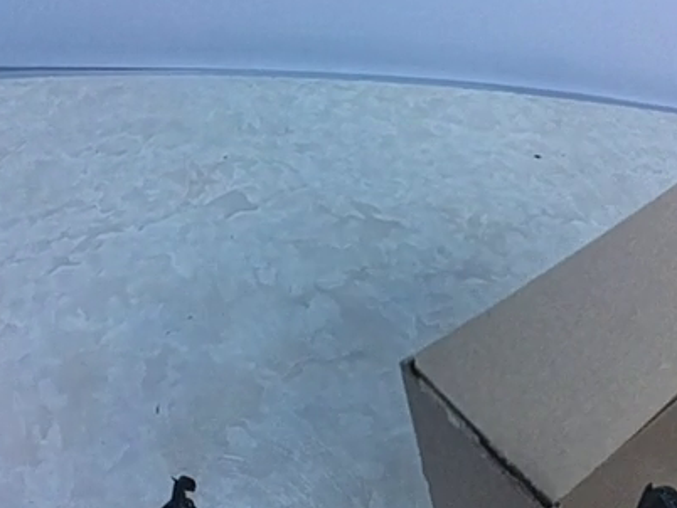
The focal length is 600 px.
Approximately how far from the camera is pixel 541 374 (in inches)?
5.92

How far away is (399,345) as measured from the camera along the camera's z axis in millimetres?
420

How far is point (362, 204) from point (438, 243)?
73 mm

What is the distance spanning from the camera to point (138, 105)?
0.552 metres

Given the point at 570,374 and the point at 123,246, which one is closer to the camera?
the point at 570,374

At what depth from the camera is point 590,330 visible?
157 millimetres

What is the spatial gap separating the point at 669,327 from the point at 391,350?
275 millimetres

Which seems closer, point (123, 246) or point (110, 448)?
point (110, 448)

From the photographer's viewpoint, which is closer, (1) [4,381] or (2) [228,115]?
(1) [4,381]

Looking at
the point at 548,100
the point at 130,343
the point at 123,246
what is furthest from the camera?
the point at 548,100

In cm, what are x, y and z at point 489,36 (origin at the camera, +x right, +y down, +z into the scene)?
(17.6, -26.0, 66.0)

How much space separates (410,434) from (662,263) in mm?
242

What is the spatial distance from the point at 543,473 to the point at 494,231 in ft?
1.314

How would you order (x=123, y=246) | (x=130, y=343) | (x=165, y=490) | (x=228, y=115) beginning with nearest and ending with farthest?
1. (x=165, y=490)
2. (x=130, y=343)
3. (x=123, y=246)
4. (x=228, y=115)

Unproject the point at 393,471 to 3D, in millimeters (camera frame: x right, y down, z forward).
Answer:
(32, 137, 355)

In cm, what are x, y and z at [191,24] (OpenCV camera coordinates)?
(-16.3, -24.3, 59.5)

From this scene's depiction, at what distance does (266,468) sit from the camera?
1.132 ft

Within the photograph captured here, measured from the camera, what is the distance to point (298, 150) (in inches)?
21.41

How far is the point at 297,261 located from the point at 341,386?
0.109 metres

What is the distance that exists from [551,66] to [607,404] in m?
0.667

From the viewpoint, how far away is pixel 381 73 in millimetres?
684

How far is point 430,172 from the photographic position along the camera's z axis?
1.819 feet

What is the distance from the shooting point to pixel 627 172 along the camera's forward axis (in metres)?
0.617
